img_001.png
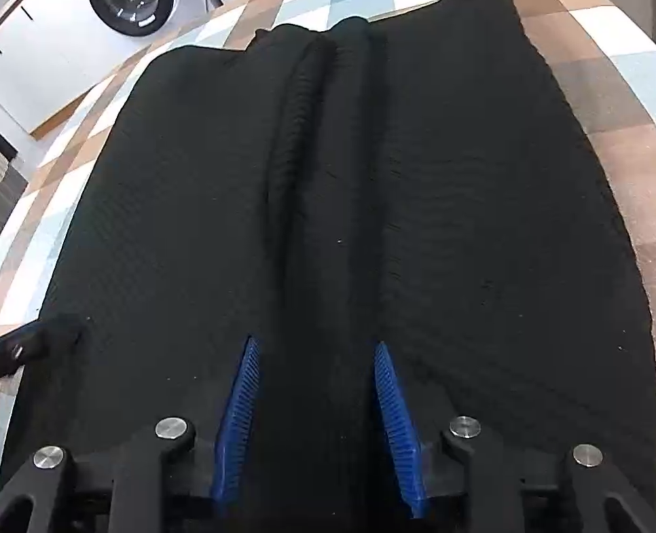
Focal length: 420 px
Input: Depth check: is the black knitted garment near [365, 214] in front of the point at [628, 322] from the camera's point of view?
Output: nope
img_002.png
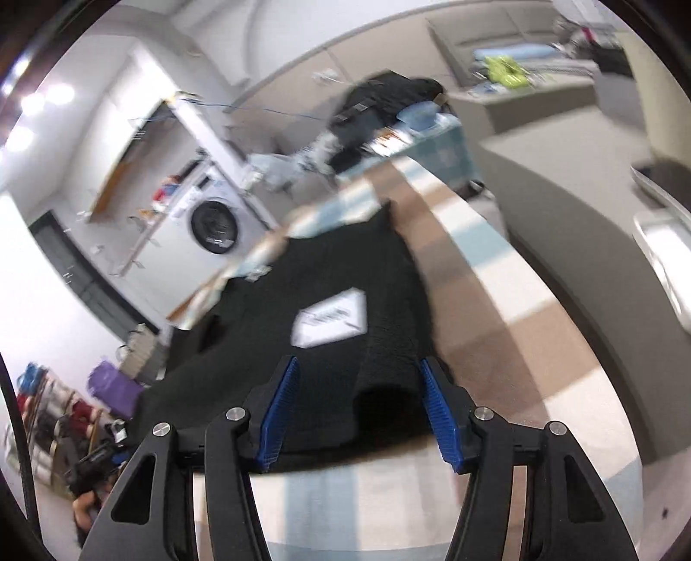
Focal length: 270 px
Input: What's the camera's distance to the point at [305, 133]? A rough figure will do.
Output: 192 cm
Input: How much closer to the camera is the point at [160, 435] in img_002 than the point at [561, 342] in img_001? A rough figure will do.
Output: 6 cm
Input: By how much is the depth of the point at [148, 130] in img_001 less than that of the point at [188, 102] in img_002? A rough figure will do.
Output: 92 cm
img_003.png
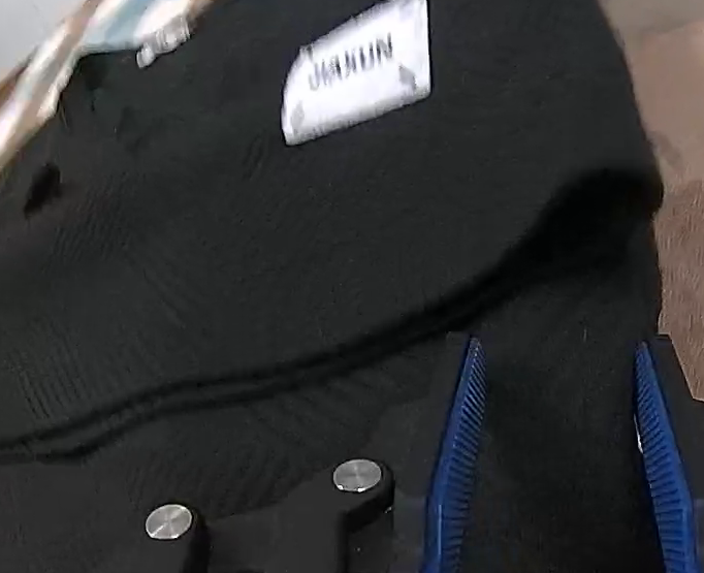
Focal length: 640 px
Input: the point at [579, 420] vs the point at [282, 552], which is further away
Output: the point at [579, 420]
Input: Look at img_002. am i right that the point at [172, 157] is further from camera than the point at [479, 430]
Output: yep
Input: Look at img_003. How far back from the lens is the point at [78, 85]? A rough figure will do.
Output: 40 cm
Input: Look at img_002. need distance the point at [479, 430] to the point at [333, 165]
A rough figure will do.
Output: 113 cm
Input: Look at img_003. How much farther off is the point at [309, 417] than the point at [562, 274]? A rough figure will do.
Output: 2 cm
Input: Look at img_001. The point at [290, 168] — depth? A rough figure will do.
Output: 20 cm
